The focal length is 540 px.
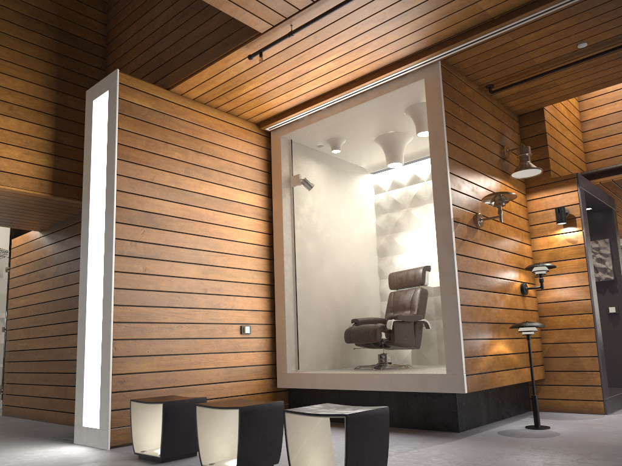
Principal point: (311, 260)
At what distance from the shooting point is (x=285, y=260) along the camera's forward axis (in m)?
5.48

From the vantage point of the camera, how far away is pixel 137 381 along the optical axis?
4.29 meters

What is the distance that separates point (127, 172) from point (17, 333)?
3498 mm

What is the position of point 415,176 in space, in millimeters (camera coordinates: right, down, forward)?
(1253, -999, 6469)

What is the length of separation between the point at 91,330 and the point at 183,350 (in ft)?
2.50

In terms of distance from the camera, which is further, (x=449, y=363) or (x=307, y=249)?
(x=307, y=249)

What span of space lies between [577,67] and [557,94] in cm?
54

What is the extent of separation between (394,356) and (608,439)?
2906mm

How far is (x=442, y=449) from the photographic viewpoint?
11.8ft

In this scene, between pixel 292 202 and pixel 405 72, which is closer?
pixel 405 72

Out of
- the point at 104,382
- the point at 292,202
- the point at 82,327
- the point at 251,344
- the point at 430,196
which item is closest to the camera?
the point at 104,382

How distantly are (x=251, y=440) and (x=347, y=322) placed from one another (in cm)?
318

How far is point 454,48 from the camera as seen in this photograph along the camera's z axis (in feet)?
13.9

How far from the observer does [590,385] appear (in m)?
5.06

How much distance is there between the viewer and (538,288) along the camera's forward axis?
5.07 meters

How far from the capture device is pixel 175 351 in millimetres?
4582

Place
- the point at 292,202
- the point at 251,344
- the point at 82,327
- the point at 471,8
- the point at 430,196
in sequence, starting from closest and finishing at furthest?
the point at 471,8, the point at 82,327, the point at 251,344, the point at 292,202, the point at 430,196

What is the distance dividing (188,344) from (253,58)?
2.48 metres

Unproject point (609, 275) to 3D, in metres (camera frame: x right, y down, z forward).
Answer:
(3.41, 0.18, 6.14)

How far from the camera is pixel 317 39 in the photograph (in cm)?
417

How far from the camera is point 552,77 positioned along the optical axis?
4.92 meters

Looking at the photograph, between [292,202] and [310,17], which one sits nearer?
[310,17]

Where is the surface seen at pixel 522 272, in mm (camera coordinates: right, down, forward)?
(2050, 125, 5224)
